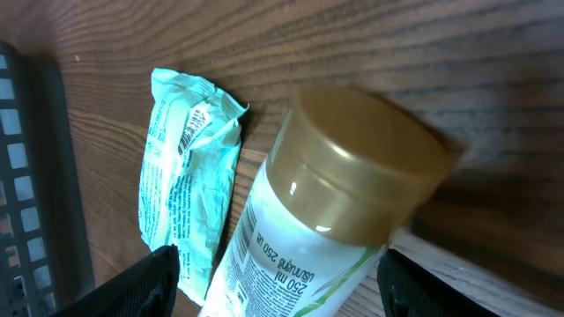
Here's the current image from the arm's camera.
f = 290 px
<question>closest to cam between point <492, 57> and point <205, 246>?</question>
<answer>point <492, 57></answer>
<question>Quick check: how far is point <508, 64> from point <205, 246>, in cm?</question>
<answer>16.1</answer>
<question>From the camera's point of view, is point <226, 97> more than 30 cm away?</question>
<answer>No.</answer>
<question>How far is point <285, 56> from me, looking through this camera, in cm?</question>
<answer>13.1</answer>
